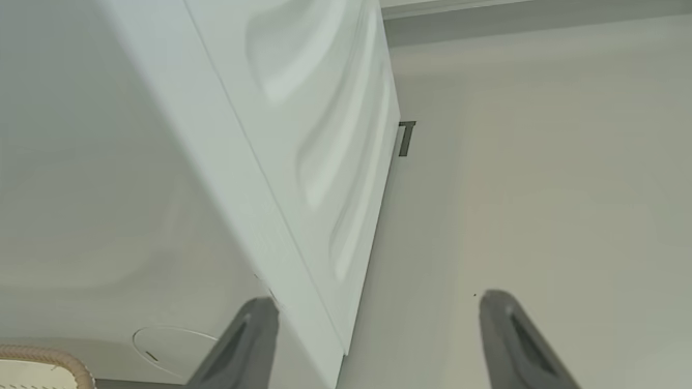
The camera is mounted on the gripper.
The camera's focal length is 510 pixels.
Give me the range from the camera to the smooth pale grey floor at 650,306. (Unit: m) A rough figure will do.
0.45 m

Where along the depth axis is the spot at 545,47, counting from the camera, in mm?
814 mm

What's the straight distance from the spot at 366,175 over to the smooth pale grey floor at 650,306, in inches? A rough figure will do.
12 in

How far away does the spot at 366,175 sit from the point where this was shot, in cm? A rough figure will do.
55 cm

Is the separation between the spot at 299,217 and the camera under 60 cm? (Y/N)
Y

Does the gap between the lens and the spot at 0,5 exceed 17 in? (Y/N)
N

